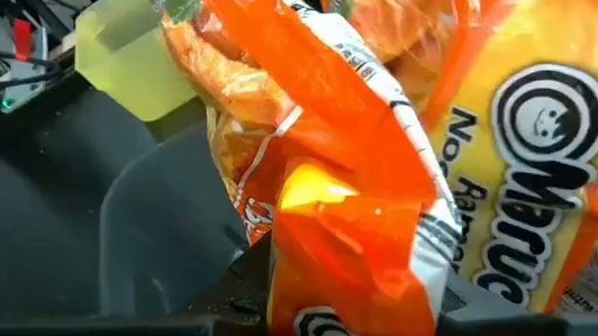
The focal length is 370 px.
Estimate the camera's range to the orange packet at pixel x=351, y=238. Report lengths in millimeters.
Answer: ~54 mm
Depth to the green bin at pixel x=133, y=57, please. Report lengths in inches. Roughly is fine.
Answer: ~10 in
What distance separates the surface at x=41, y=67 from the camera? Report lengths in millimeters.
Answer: ~405 mm
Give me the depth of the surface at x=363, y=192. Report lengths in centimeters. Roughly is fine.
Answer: ~6 cm
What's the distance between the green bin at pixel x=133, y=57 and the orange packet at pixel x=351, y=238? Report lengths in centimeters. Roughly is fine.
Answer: ~26 cm
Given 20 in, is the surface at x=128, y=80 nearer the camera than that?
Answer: yes
